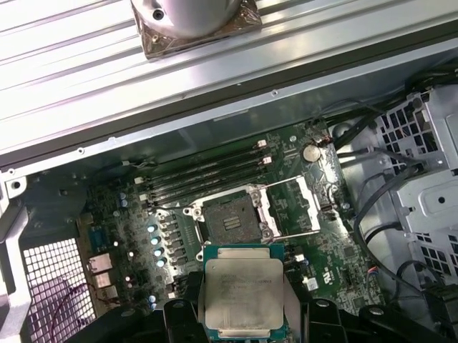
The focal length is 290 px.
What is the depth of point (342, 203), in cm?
33.4
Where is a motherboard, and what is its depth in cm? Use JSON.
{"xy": [268, 189], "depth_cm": 33.6}
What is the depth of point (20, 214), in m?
0.21
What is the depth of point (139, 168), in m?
0.34
